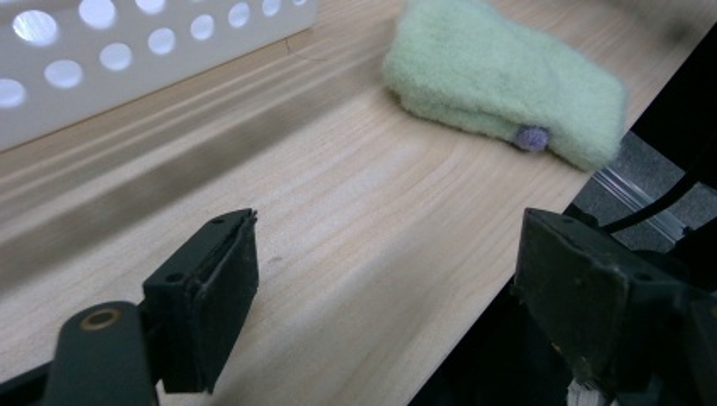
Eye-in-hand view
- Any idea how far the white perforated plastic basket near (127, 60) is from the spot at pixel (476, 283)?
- 13.9 centimetres
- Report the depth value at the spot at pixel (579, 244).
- 7.5 centimetres
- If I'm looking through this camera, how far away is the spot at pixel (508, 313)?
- 21.6 centimetres
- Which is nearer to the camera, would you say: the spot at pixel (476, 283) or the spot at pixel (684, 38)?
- the spot at pixel (476, 283)
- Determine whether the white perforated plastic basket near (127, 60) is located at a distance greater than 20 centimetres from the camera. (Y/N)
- N
